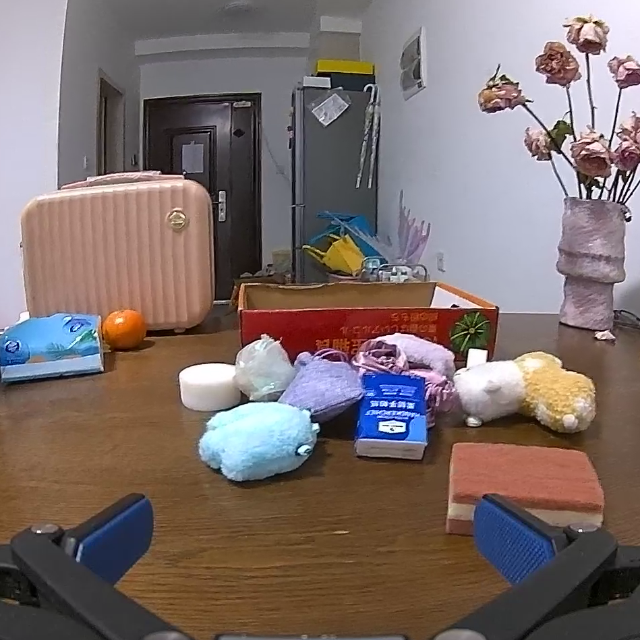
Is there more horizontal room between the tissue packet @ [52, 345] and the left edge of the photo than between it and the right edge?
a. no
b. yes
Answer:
a
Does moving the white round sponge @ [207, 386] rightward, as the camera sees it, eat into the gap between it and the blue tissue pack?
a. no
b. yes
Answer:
b
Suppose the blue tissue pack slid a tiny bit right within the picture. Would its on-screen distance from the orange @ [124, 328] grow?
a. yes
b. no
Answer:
a
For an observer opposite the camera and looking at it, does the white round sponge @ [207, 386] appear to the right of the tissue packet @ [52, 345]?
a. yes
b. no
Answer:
b
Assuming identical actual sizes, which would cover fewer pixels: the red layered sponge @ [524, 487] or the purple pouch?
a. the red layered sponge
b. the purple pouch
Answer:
b
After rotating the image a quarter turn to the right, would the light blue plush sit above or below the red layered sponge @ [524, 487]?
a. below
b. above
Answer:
b
